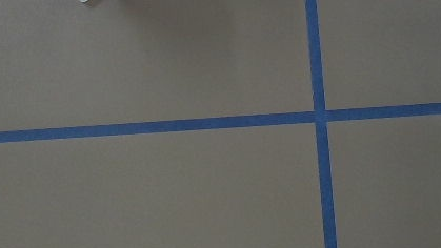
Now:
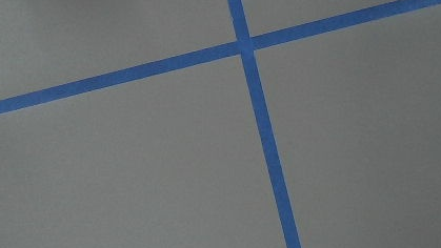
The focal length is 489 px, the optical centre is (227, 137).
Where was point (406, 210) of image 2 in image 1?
out of view
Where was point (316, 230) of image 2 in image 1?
out of view
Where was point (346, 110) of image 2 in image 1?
[399, 187]
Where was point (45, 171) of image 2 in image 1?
[130, 192]
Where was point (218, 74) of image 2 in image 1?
[293, 136]
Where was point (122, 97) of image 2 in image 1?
[208, 141]
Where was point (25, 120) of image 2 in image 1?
[122, 146]
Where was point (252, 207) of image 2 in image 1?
out of view
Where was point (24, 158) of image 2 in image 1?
[115, 177]
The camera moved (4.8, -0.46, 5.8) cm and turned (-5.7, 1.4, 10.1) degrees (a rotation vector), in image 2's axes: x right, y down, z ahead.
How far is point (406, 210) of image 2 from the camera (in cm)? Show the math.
Match in image 1: out of view, so can't triangulate
Depth ≈ 34.9 cm
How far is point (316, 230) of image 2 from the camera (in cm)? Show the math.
Match in image 1: out of view, so can't triangulate
Depth ≈ 35.3 cm
